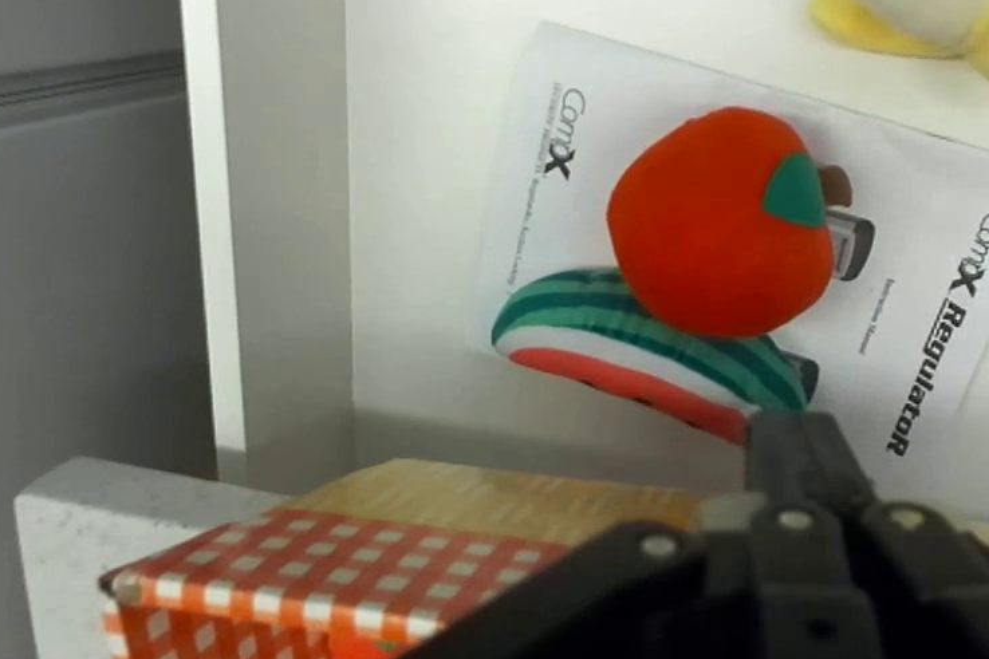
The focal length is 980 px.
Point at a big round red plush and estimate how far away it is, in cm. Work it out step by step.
Pixel: (718, 235)
Endpoints: (694, 120), (746, 336)
Span in pixels = √((746 − 694)² + (336 − 120)²) = 222 px
Actual span ≈ 7.8 cm
Depth = focal length × actual span / span in pixels = 980 × 7.8 / 222 = 34.4 cm
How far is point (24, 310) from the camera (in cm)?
42.3
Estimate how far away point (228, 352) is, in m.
0.378
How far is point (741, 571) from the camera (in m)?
0.123
